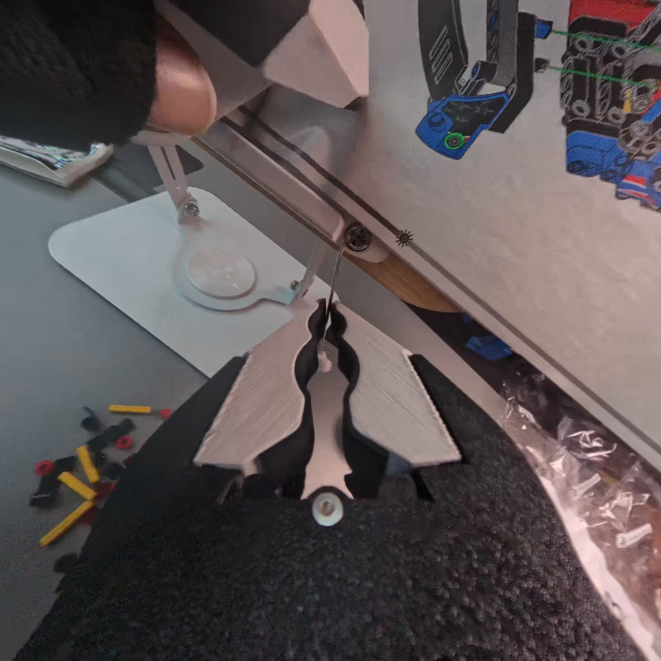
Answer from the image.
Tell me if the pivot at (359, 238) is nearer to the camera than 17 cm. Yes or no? yes
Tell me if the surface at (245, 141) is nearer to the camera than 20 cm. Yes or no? yes
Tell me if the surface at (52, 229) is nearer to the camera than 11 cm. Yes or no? no
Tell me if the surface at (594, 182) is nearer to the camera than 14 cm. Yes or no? yes
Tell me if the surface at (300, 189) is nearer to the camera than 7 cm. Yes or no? no
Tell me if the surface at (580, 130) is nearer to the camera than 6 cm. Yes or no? no
